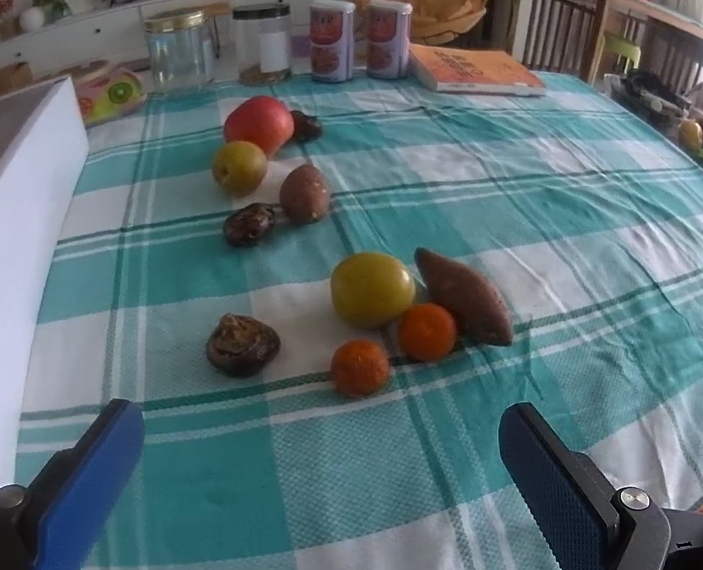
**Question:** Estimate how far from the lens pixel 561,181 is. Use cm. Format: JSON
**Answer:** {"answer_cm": 43.0}

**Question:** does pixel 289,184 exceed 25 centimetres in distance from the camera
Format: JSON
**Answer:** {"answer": true}

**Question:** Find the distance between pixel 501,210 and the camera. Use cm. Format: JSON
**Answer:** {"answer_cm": 38.5}

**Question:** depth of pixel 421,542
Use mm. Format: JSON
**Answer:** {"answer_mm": 185}

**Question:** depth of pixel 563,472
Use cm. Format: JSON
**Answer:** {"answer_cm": 7.9}

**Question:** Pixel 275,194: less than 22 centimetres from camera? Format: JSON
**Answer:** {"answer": false}

